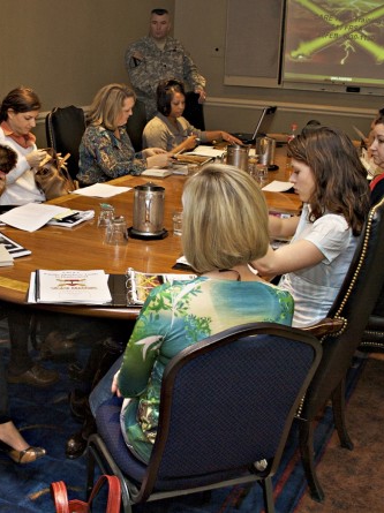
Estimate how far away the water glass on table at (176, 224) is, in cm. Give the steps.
Edge pixels: (177, 210), (177, 235)
Real size ≈ 9.5 cm
Size in the image = 235 − 210 = 25 px
Focal length ≈ 820 px
Depth = focal length × real size ÷ size in the image = 820 × 9.5 ÷ 25 = 311.6 cm
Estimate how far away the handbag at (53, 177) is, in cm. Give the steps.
Edge pixels: (50, 148), (50, 200)
Real size ≈ 25.2 cm
Size in the image = 200 − 148 = 52 px
Depth = focal length × real size ÷ size in the image = 820 × 25.2 ÷ 52 = 397.4 cm
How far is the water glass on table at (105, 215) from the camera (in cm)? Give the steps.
Edge pixels: (107, 203), (104, 227)
Real size ≈ 9.5 cm
Size in the image = √((107 − 104)² + (227 − 203)²) = 24 px
Depth = focal length × real size ÷ size in the image = 820 × 9.5 ÷ 24 = 324.6 cm
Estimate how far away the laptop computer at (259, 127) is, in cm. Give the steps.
Edge pixels: (239, 139), (278, 107)
Real size ≈ 32.8 cm
Size in the image = √((278 − 239)² + (139 − 107)²) = 50 px
Depth = focal length × real size ÷ size in the image = 820 × 32.8 ÷ 50 = 537.9 cm
